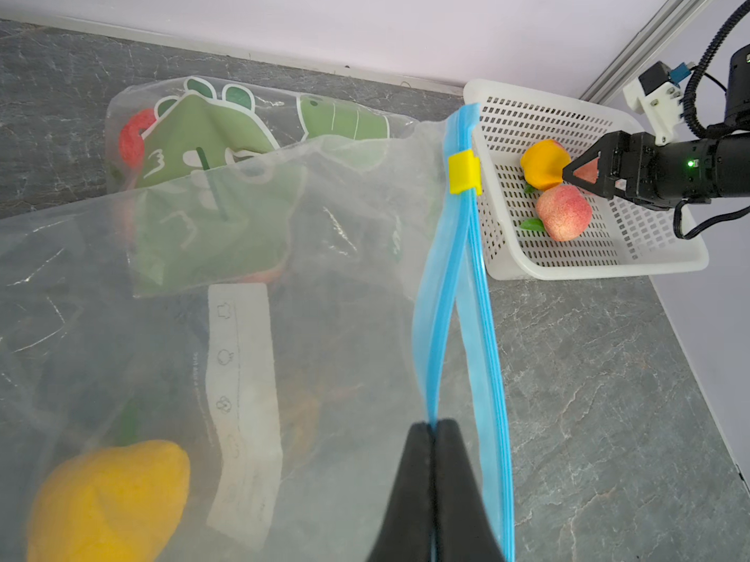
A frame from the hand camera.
What's the grasp width for the fruit at pixel 562,206?
(1) 6.5cm
(2) 13.5cm
Answer:
(1) 6.5cm
Let me know the depth of the fruit at pixel 562,206.
(1) 12.2cm
(2) 24.3cm
(3) 48.4cm
(4) 6.1cm
Answer:
(3) 48.4cm
